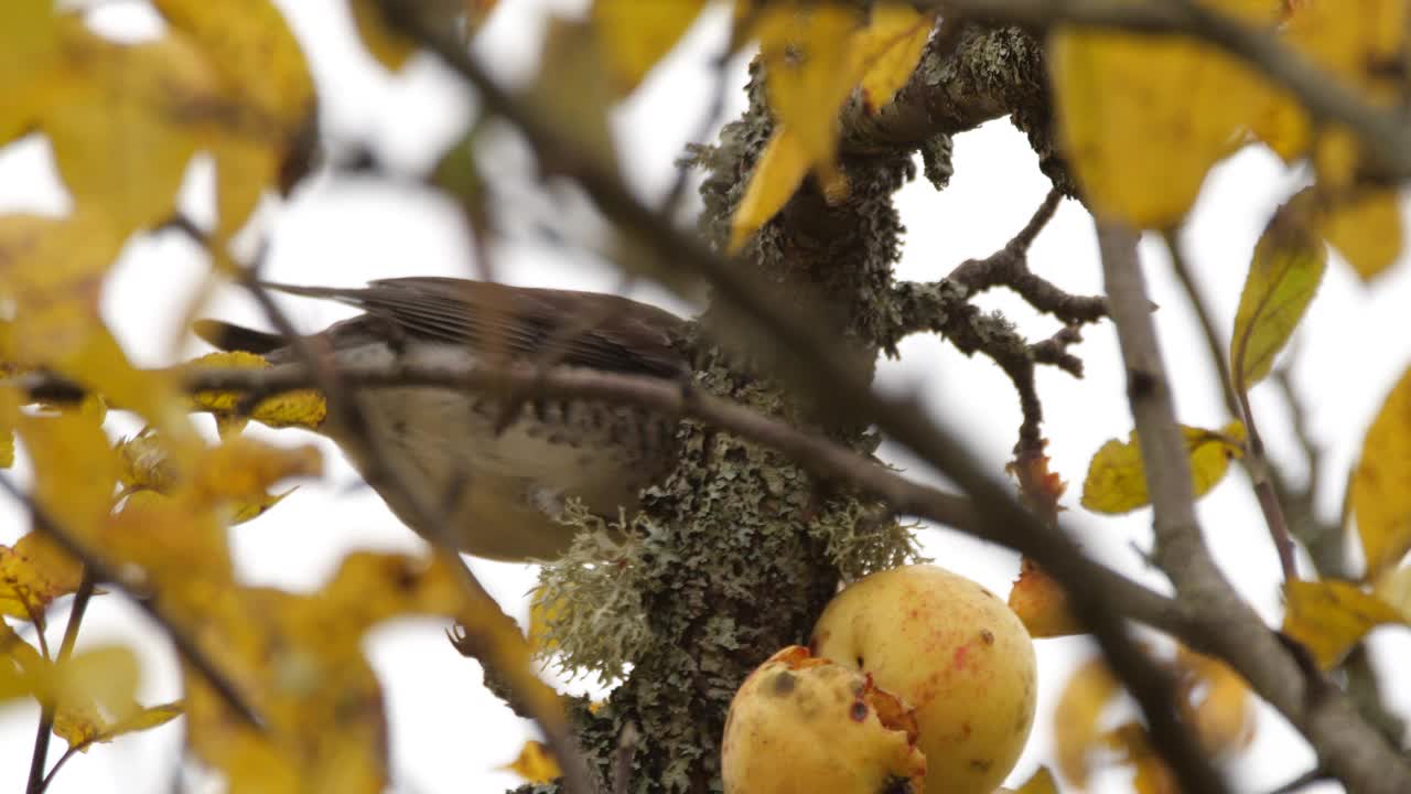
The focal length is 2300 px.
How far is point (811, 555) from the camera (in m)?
0.571
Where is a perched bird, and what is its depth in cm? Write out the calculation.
Position in the image: (476, 426)
Edges: (196, 324), (675, 455)
Span in pixels = √((675 - 196)² + (455 - 324)²) = 497 px
Physical span ≈ 16.0 cm
Depth = focal length × physical span / span in pixels = 2300 × 16.0 / 497 = 74.0 cm
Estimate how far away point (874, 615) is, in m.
0.524
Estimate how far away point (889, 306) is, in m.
0.605
